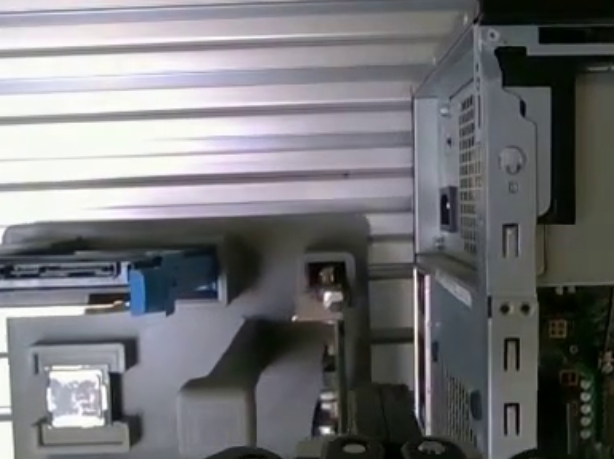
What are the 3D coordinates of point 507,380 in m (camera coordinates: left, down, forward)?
(-0.067, 0.050, 0.207)

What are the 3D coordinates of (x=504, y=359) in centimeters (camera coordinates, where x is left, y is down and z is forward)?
(-6.6, 4.3, 20.7)

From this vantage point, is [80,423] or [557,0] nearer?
[557,0]

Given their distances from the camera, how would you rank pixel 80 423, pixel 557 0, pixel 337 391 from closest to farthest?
pixel 557 0, pixel 337 391, pixel 80 423

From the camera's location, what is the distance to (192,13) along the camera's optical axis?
1.235ft

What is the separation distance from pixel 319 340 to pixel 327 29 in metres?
0.185

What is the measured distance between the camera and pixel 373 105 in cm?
37.4

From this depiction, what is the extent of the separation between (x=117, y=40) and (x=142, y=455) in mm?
248

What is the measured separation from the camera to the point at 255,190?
0.380 m

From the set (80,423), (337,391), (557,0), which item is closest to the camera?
(557,0)

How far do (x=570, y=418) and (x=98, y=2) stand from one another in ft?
1.221

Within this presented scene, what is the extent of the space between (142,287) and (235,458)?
0.116m

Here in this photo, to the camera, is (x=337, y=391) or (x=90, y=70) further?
(x=90, y=70)

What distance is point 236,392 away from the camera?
9.42 inches

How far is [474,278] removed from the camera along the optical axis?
24.4cm

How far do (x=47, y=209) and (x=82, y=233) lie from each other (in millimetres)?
26

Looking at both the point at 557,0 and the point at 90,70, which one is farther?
the point at 90,70

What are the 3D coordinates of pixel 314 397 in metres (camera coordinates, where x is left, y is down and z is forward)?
(-0.005, 0.100, 0.376)

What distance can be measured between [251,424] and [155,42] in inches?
9.50

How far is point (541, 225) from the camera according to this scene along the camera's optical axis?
219 millimetres

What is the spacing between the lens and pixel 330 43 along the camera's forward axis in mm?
374

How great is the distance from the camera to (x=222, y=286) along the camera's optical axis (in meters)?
0.337

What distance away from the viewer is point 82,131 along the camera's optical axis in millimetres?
382
